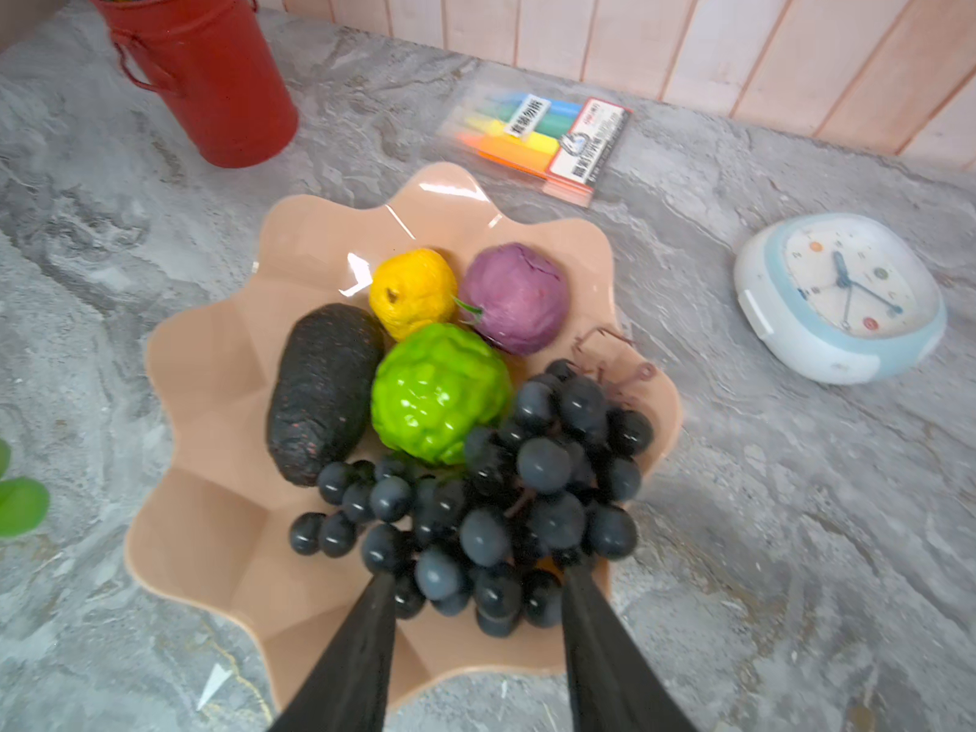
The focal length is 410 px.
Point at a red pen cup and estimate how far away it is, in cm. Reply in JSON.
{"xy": [203, 77], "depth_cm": 28.9}
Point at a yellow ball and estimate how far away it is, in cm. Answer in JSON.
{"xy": [413, 293], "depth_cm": 21.5}
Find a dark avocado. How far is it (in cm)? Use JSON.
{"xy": [324, 392], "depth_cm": 20.0}
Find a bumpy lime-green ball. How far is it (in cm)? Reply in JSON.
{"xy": [437, 392], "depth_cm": 18.2}
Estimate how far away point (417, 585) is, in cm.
16.4
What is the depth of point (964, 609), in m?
0.203
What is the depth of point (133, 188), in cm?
34.8
